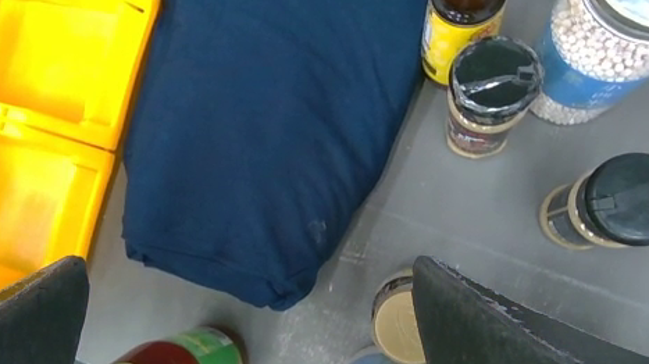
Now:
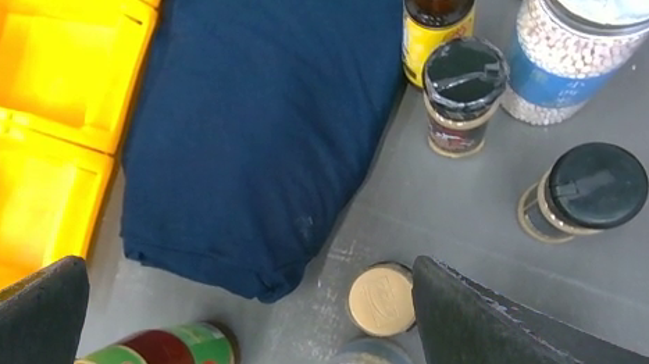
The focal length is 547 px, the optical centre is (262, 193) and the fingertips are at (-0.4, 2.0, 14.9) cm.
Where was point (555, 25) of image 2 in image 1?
[596, 25]
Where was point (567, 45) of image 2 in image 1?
[607, 46]
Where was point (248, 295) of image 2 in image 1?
[259, 303]
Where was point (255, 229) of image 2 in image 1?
[265, 235]
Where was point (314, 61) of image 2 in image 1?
[327, 55]
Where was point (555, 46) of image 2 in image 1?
[593, 47]
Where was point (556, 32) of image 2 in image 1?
[596, 32]
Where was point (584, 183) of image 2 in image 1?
[624, 197]
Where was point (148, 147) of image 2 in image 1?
[151, 145]
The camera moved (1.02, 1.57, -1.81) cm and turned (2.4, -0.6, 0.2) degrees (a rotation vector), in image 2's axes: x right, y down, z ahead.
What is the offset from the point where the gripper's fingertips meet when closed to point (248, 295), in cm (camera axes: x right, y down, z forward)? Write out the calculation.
Match in image 1: (259, 303)
Lens distortion: small
With the camera's turn undone = (259, 303) rotated by (-2.4, 0.6, -0.2) degrees = (265, 327)
Parallax in y = 327 − 295 = 32 px
Pixels from centre = 327 − 193 = 134 px
Depth = (focal length × move down − pixels from centre × move ahead) ÷ parallax = (547 × 1.57 − 134 × (-1.81)) ÷ 32 = (858.79 − (-242.54)) ÷ 32 = 1101.33 ÷ 32 = 34.4 cm
Right of the camera = (x − centre x) × depth ÷ focal length = (248 − 262) × 34.4 ÷ 547 = -0.9 cm
Down from the camera = (y − centre y) × depth ÷ focal length = (295 − 193) × 34.4 ÷ 547 = 6.4 cm
From the fingertips = (right, down, depth) − fingertips = (-0.9, 6.4, 34.4) − (-0.4, 2.0, 14.9) = (-0.5, 4.4, 19.5) cm
Between the fingers? no
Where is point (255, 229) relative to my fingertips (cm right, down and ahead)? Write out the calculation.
Match in image 1: (265, 235)
Lens distortion: small
With the camera's turn undone = (265, 235) rotated by (-2.4, 0.6, -0.2) degrees = (271, 258)
Parallax in y = 258 − 229 = 29 px
Pixels from centre = 258 − 193 = 65 px
Depth = (focal length × move down − pixels from centre × move ahead) ÷ parallax = (547 × 1.57 − 65 × (-1.81)) ÷ 29 = (858.79 − (-117.65)) ÷ 29 = 976.44 ÷ 29 = 33.7 cm
Right of the camera = (x − centre x) × depth ÷ focal length = (255 − 262) × 33.7 ÷ 547 = -0.4 cm
Down from the camera = (y − centre y) × depth ÷ focal length = (229 − 193) × 33.7 ÷ 547 = 2.2 cm
From the fingertips = (right, down, depth) − fingertips = (-0.4, 2.2, 33.7) − (-0.4, 2.0, 14.9) = (0.0, 0.2, 18.8) cm
Between the fingers? no
